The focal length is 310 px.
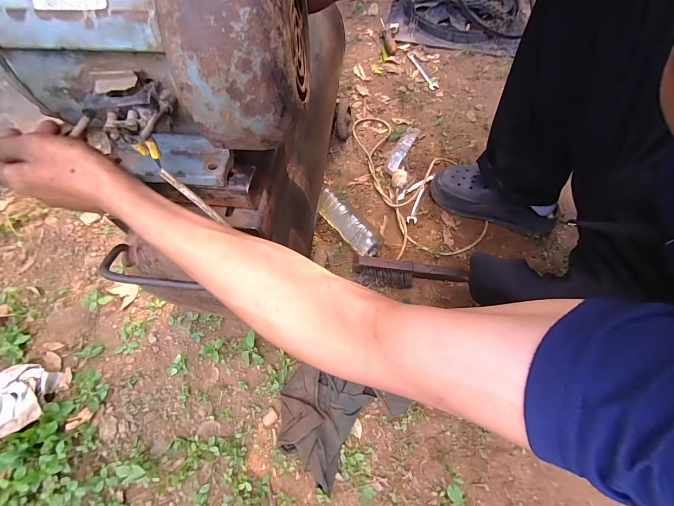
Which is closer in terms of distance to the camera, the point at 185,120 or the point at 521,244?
the point at 185,120

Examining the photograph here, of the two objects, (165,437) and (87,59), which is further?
(165,437)

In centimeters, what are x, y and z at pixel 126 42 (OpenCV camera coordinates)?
(-13.6, -13.5, 19.8)

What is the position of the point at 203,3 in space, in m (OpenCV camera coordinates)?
(-0.080, -0.149, 0.184)

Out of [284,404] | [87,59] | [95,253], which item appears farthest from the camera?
[95,253]

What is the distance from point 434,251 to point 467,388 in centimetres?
51.9

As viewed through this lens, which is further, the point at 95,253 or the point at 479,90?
the point at 479,90

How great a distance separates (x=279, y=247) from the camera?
264mm

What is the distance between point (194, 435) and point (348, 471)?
25.4 cm

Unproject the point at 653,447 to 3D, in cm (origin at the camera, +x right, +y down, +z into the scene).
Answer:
(12.1, 7.4, 11.7)

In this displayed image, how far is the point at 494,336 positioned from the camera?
164 mm

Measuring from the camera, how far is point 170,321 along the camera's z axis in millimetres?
578

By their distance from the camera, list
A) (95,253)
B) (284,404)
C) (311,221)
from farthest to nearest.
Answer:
1. (95,253)
2. (284,404)
3. (311,221)

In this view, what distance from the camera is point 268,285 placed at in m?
0.23

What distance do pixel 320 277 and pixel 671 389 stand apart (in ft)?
0.63

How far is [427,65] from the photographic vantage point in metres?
0.98

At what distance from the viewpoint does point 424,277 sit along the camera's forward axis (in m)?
0.63

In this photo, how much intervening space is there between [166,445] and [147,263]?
0.34 metres

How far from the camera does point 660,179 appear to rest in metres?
0.32

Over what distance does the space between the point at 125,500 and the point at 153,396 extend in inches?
5.57

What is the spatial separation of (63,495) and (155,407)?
0.14 meters

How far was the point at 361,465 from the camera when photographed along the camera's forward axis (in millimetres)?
484

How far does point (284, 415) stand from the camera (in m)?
0.51
